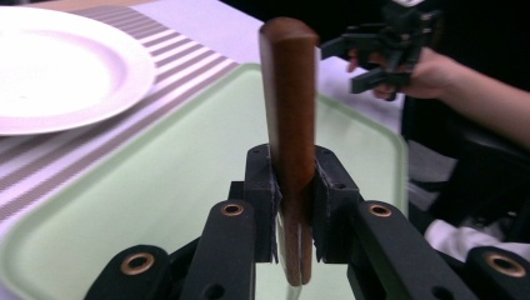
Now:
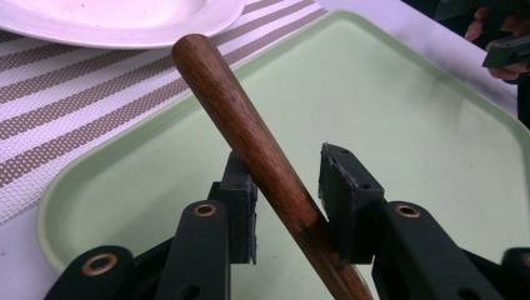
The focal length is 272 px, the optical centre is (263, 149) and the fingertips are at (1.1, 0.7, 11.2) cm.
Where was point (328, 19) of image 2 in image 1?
[238, 71]
